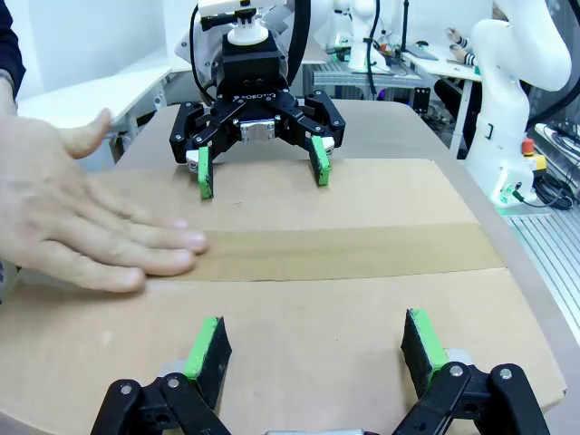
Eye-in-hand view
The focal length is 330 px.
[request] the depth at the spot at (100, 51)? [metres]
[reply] 1.535 metres
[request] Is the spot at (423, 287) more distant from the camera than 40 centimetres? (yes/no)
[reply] no
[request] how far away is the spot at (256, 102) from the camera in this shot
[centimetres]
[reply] 28.8 centimetres
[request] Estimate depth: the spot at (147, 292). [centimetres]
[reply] 17.9 centimetres
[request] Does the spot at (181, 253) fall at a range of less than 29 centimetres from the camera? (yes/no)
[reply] yes
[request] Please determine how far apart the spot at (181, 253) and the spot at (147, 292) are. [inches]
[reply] 1.3 inches
